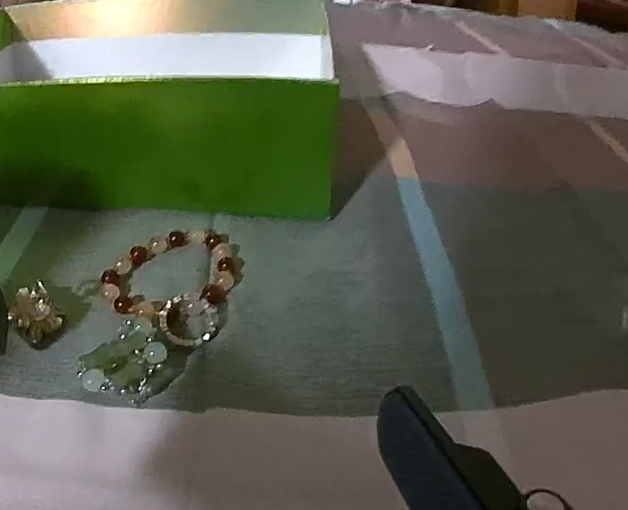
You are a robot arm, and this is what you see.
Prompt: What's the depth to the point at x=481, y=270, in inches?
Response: It's about 9.9 in away.

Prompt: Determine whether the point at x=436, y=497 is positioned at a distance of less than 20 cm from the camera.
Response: yep

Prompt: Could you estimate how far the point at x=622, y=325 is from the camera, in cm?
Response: Looks like 22.8 cm.

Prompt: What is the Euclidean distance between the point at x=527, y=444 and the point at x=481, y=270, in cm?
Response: Estimated: 9.5 cm.

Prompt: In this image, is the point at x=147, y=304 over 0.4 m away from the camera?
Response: nope

